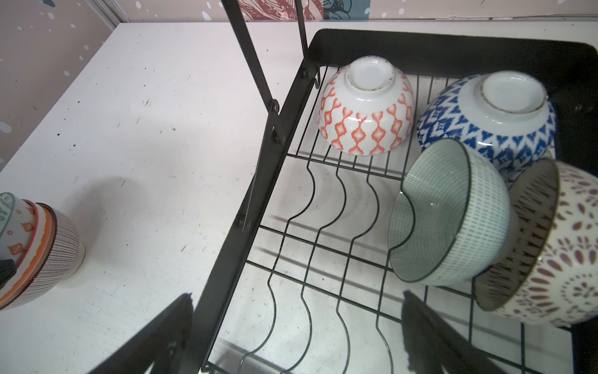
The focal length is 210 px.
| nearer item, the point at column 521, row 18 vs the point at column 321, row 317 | the point at column 321, row 317 |
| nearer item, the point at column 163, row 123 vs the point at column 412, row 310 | the point at column 412, row 310 |
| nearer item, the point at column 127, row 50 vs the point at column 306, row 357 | the point at column 306, row 357 |
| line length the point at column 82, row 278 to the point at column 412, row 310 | 0.389 meters |
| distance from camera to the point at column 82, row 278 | 0.277 meters |
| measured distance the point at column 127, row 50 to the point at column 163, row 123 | 0.262 meters |
